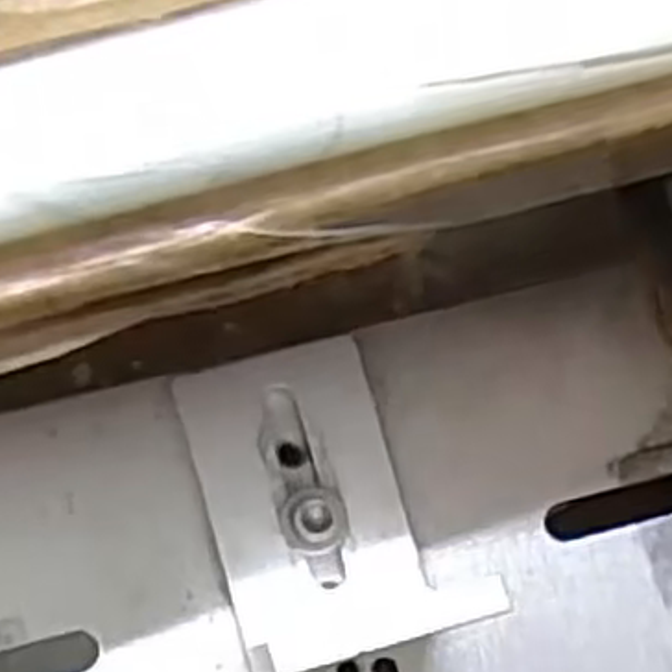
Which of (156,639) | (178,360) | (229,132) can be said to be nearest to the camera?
(229,132)

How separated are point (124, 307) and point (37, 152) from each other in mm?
25

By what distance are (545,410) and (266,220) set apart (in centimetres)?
10.0

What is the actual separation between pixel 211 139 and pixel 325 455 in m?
0.09

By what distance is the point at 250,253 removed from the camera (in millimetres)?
179

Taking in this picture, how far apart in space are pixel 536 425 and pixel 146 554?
8.2cm

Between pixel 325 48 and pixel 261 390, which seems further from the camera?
pixel 261 390

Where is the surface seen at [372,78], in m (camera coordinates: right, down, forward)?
(0.005, -0.035, 0.175)

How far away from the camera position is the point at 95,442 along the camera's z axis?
24.5cm

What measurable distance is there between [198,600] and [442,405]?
0.06 meters

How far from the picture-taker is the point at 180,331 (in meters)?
0.27

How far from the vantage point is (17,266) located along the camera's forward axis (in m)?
0.17

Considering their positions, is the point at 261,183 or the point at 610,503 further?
the point at 610,503

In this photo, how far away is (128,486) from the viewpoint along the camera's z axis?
244mm

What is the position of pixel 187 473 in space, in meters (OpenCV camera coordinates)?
(-0.029, 0.027, 0.245)

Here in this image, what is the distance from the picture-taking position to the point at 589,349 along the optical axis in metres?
0.26

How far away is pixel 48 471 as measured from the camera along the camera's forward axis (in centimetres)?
24.3

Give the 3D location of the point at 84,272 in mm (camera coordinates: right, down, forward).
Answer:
(-35, -9, 174)

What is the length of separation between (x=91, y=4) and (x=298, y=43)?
4.0 centimetres

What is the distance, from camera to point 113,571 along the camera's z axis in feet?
0.79

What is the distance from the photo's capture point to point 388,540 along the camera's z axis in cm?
24.2

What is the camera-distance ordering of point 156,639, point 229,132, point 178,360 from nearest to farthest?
1. point 229,132
2. point 156,639
3. point 178,360

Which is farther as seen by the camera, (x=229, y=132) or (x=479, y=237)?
(x=479, y=237)
